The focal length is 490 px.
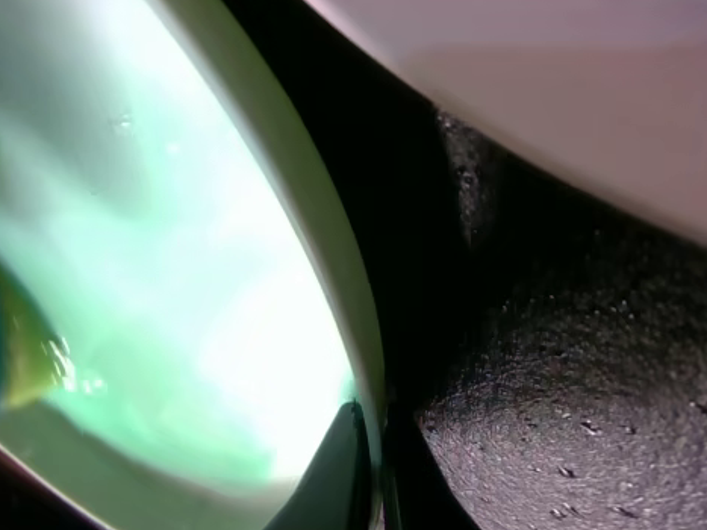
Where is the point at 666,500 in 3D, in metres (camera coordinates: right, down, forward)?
(0.056, 0.042, 0.085)

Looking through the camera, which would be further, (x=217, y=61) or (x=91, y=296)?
(x=91, y=296)

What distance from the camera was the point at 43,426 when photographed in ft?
0.577

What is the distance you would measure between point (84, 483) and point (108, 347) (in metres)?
0.056

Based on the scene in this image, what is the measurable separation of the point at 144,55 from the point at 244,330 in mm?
62

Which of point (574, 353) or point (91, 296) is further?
point (91, 296)

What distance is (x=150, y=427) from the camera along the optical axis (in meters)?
0.162

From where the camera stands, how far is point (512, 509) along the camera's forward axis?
0.345ft

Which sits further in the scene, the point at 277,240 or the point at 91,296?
the point at 91,296

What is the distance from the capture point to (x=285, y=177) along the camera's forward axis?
0.078m

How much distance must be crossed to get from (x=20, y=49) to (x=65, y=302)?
0.076 meters

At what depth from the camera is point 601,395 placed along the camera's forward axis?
8.0 cm

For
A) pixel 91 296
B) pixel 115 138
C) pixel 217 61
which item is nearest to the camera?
pixel 217 61

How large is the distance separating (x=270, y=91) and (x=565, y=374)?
67 mm

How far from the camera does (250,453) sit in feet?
0.459

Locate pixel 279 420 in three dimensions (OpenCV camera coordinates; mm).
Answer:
(-19, 40, 126)

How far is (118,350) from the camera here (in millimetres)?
151

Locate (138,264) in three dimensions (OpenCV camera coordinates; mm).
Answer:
(-53, 0, 124)

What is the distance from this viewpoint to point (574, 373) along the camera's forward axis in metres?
0.080

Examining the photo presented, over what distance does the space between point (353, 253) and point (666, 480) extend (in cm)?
6.7

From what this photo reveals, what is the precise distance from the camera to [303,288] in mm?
99

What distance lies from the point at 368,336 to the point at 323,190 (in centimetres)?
2.6

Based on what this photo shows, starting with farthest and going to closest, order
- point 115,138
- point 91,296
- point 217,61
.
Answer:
point 91,296
point 115,138
point 217,61
